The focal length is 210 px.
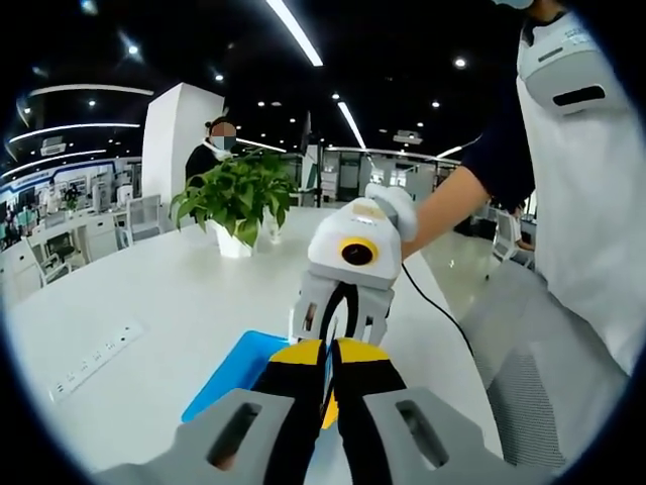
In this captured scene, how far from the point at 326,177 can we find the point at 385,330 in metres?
5.76

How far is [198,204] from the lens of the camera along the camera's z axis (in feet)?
1.66

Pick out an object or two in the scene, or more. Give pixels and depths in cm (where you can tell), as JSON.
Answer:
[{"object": "container", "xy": [238, 373], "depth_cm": 21.7}, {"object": "power strip", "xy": [96, 359]}, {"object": "potted plant", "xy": [238, 202]}]

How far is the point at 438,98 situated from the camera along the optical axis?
9.368ft

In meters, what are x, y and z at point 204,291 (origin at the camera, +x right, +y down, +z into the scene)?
(-0.285, 0.113, 0.427)

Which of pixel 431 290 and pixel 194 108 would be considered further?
pixel 194 108

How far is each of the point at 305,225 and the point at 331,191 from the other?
4.77 m

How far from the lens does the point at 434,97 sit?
2.86 metres

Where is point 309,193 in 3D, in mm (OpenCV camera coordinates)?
(-165, -459, 1942)

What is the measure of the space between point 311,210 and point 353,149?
4.60 metres

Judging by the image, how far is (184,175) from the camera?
2.53 meters

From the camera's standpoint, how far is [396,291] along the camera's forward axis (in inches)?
19.23

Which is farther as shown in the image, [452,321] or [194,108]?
[194,108]

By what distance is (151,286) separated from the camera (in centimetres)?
39.9

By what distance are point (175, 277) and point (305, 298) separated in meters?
0.49

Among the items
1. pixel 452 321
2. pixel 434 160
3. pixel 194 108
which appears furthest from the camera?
pixel 434 160

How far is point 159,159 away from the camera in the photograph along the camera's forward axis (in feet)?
7.47

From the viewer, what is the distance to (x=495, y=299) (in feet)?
0.96
